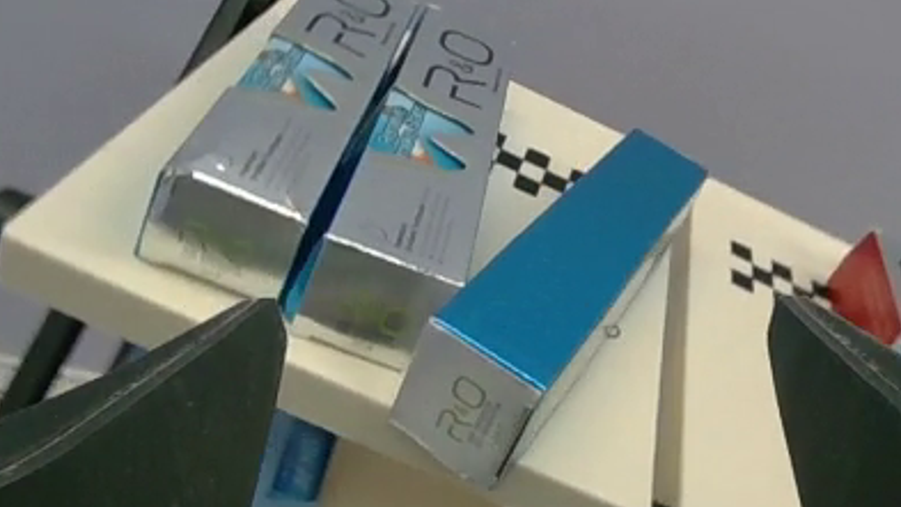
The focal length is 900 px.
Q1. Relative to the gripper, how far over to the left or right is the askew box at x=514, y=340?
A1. left: 0.007 m

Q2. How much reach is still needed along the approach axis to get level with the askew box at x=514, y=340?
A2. 0.059 m

